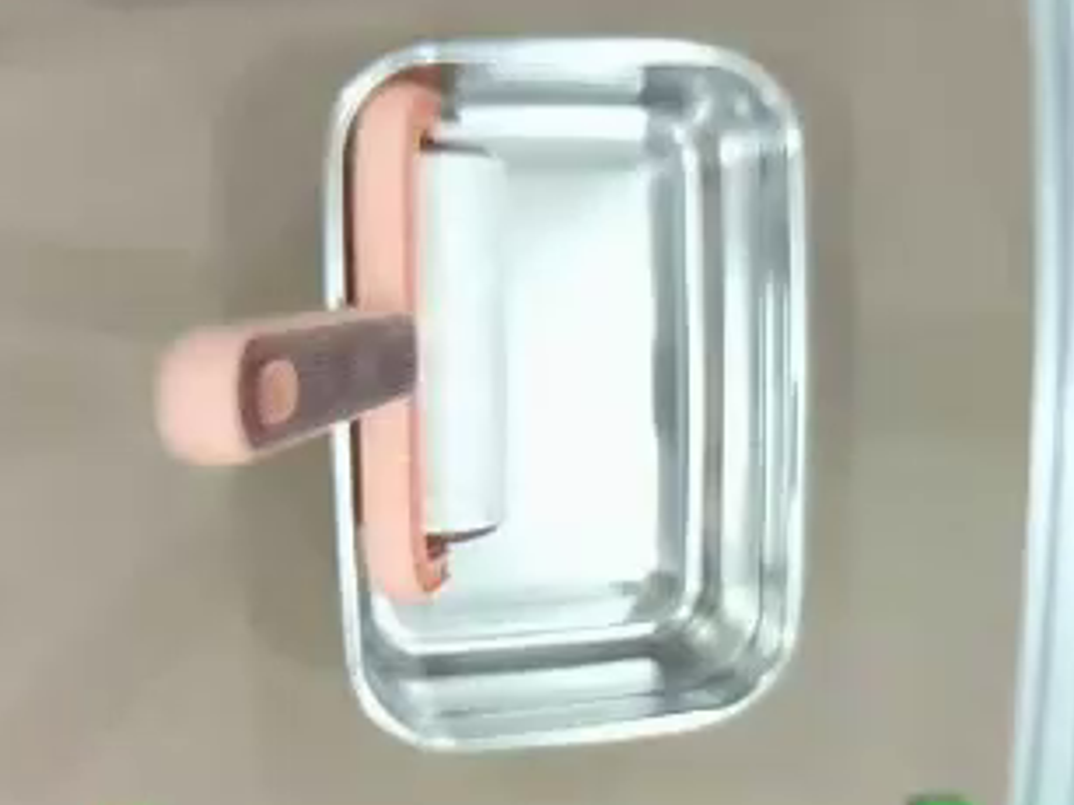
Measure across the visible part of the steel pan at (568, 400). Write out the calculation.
Actual size ≈ 18.6 cm
Edge pixels: (561, 39), (576, 743)
Apparent size = √((576 - 561)² + (743 - 39)²) = 704 px
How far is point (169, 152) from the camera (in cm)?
34.7
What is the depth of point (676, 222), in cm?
38.3
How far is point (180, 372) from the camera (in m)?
0.207
